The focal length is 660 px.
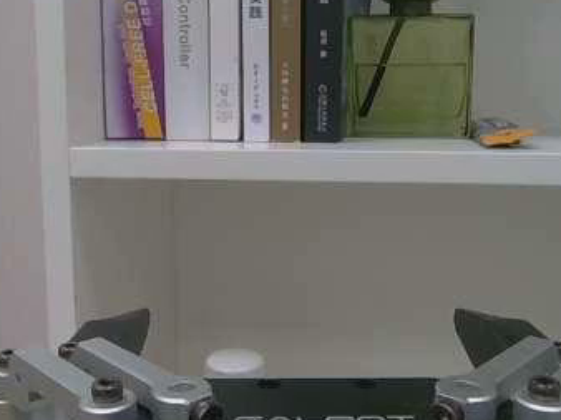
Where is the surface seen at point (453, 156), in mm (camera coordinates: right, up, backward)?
(97, 30, -367)

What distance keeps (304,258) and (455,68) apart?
0.247 m

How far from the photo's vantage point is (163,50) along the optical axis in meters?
0.429

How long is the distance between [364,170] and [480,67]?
0.270 meters

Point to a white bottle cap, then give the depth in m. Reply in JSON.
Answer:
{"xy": [236, 359], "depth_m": 0.432}

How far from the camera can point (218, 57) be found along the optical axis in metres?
0.420

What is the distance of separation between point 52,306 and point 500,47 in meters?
0.432

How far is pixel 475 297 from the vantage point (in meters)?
0.621

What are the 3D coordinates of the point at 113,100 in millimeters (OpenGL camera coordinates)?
(-114, 75, -439)

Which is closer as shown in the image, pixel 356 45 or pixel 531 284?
pixel 356 45

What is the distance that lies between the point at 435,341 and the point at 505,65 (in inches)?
10.46

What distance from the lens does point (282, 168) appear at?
377mm

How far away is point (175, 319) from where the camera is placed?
64.9 centimetres

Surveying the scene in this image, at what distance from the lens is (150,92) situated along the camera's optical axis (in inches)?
17.14

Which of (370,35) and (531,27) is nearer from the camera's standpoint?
(370,35)

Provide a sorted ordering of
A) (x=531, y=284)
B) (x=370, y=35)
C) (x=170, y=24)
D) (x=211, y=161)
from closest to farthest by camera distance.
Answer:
1. (x=211, y=161)
2. (x=170, y=24)
3. (x=370, y=35)
4. (x=531, y=284)

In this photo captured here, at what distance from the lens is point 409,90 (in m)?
0.468

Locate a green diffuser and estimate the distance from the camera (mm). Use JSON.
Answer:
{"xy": [409, 70], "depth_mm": 464}

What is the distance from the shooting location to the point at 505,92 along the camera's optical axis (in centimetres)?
58.5
